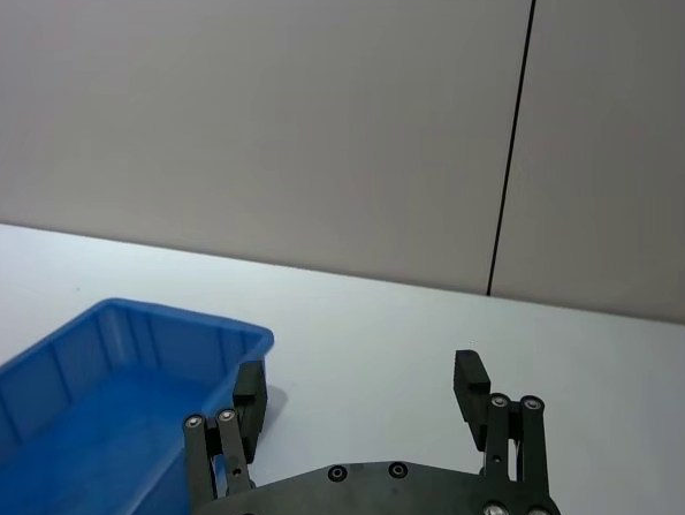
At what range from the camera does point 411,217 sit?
56.0 centimetres

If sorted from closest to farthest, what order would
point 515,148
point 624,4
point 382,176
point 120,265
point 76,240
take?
point 624,4
point 515,148
point 382,176
point 120,265
point 76,240

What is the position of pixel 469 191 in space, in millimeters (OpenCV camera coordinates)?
(147, -76, 524)

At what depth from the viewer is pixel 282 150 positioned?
57.9 cm

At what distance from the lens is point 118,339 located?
0.432 m

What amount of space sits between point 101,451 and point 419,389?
0.884 ft

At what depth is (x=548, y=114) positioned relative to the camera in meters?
0.463

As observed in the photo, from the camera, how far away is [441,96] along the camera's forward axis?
49.0cm

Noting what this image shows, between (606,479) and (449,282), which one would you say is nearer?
(606,479)

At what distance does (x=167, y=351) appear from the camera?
1.382 ft

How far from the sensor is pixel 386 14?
475 mm

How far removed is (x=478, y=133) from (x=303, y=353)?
30.3 cm

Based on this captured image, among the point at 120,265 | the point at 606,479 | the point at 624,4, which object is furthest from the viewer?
the point at 120,265

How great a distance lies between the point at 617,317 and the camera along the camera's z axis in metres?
0.519

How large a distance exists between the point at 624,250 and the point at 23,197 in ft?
2.930

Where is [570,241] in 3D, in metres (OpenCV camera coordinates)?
(0.259, -0.018, 0.509)

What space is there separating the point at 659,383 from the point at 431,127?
34.2 cm

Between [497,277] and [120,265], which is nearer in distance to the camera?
[497,277]

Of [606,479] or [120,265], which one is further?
[120,265]

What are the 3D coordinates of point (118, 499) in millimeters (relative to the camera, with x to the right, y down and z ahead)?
(-158, 170, 319)

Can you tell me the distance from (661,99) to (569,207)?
0.131 m

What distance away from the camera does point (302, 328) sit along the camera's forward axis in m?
0.509

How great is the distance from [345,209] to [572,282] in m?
0.287
